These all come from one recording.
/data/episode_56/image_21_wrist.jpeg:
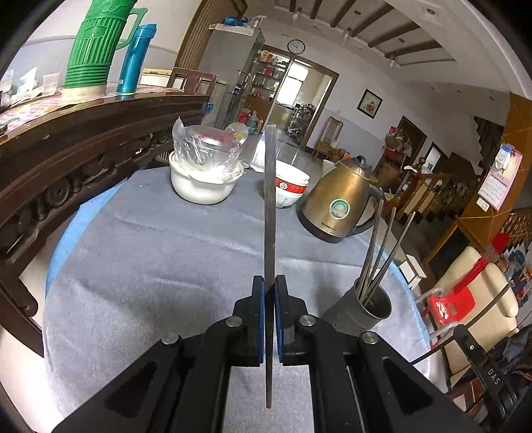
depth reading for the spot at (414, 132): 3675mm
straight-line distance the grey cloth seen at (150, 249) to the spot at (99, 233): 105mm
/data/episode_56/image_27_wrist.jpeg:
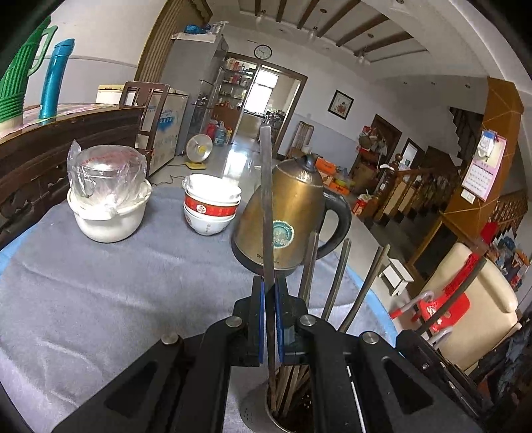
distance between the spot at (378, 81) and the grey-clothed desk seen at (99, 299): 5471mm
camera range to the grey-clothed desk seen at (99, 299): 214mm
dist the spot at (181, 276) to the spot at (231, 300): 94mm
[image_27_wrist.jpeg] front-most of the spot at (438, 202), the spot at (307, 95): The spot at (438, 202)
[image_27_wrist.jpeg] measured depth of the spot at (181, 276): 319mm
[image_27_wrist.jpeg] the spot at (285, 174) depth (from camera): 335mm
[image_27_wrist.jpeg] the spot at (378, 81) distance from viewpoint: 3281mm
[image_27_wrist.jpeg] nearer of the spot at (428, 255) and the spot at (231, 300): The spot at (231, 300)
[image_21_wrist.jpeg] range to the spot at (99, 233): 275mm
